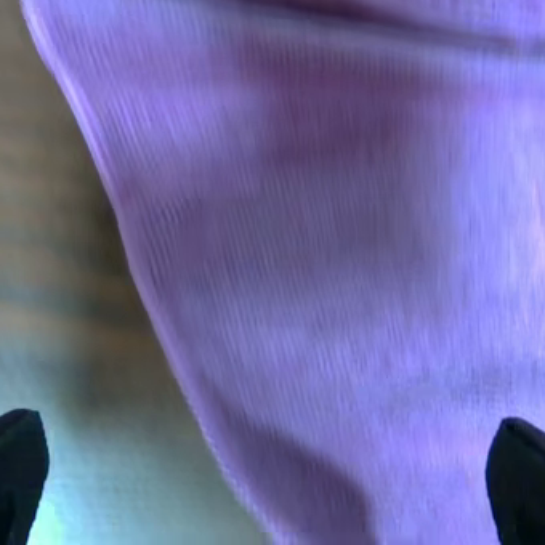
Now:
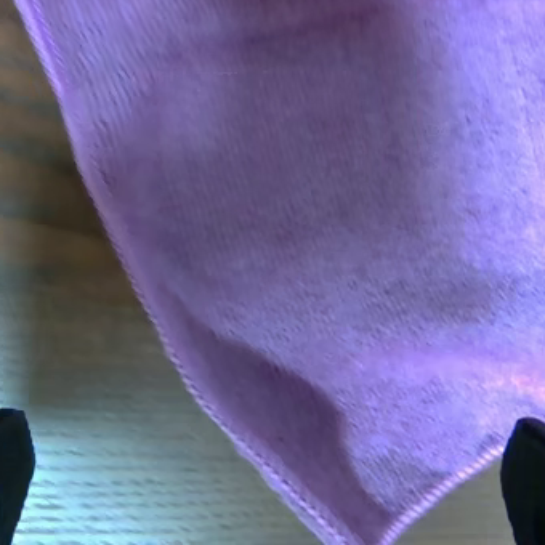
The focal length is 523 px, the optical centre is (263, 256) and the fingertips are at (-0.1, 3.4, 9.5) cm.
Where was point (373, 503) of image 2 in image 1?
out of view
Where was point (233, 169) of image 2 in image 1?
[268, 271]
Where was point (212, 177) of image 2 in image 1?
[249, 278]
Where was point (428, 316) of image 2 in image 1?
[452, 404]
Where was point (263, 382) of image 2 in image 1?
[295, 468]
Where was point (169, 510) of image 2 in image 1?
out of view
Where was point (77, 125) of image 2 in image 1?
[130, 234]
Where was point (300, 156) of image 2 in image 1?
[329, 258]
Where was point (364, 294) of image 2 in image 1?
[389, 383]
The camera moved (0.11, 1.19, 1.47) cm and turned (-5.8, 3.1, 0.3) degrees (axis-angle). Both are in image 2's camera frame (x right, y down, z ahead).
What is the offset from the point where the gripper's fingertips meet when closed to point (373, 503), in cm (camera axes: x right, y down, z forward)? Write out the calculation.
Match in image 1: out of view, so can't triangulate
Estimated depth ≈ 16.5 cm
Right of the camera = (x − centre x) × depth ÷ focal length = (373 − 263) × 16.5 ÷ 523 = 3.5 cm
Down from the camera = (y − centre y) × depth ÷ focal length = (503 − 256) × 16.5 ÷ 523 = 7.8 cm
From the fingertips = (right, down, depth) − fingertips = (3.5, 7.8, 16.5) − (-0.1, 3.4, 9.5) = (3.6, 4.4, 7.0) cm
Between the fingers? no
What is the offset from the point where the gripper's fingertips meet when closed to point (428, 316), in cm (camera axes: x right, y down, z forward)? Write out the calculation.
Match in image 1: (452, 404)
Lens distortion: small
With the camera's turn undone = (452, 404) rotated by (5.8, -3.1, -0.3) degrees = (417, 345)
Disparity in y = 345 − 316 = 29 px
Pixels from centre = 345 − 256 = 89 px
Depth = (focal length × move down − pixels from centre × move ahead) ÷ disparity = (523 × 1.19 − 89 × 1.47) ÷ 29 = (622.37 − 130.83) ÷ 29 = 491.54 ÷ 29 = 16.9 cm
Right of the camera = (x − centre x) × depth ÷ focal length = (428 − 263) × 16.9 ÷ 523 = 5.3 cm
Down from the camera = (y − centre y) × depth ÷ focal length = (316 − 256) × 16.9 ÷ 523 = 1.9 cm
From the fingertips = (right, down, depth) − fingertips = (5.3, 1.9, 16.9) − (-0.1, 3.4, 9.5) = (5.4, -1.5, 7.4) cm
Between the fingers? no
